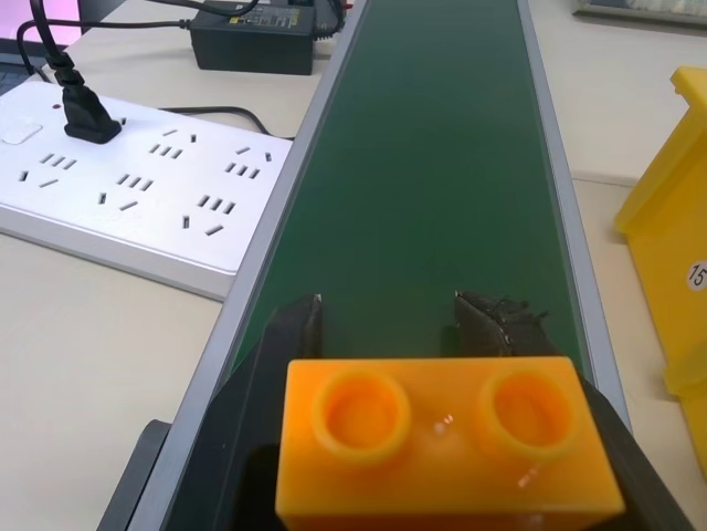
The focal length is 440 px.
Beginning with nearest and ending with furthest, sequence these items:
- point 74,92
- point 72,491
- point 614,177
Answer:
point 72,491 < point 74,92 < point 614,177

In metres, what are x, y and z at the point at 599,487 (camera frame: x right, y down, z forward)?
(0.031, 0.028, 0.055)

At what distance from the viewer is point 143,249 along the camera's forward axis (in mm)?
182

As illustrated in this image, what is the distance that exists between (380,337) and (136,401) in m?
0.105

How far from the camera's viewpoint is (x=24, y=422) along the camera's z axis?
15.4 cm

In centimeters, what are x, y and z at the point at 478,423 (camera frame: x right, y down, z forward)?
(1.7, 2.1, 5.7)

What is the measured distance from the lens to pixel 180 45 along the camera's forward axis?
35.4cm

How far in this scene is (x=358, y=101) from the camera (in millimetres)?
170

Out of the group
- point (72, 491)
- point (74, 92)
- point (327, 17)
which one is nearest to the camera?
point (72, 491)

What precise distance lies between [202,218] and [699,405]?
21.3cm

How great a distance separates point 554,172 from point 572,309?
0.190 feet

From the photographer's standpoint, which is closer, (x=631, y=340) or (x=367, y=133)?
(x=367, y=133)

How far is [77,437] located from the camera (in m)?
0.152

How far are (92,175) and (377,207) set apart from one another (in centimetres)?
15.1

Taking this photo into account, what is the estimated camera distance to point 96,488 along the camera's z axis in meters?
0.142

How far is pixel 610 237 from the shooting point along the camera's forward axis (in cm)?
23.1

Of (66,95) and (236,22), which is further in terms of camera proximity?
(236,22)

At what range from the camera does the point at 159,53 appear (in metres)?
0.344

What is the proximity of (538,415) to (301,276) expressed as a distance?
0.072 m

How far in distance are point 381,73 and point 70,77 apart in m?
0.145

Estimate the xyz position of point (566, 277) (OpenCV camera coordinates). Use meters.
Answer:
(0.059, 0.003, 0.120)

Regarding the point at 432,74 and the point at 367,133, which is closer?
the point at 367,133

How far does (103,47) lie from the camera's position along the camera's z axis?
0.345 meters
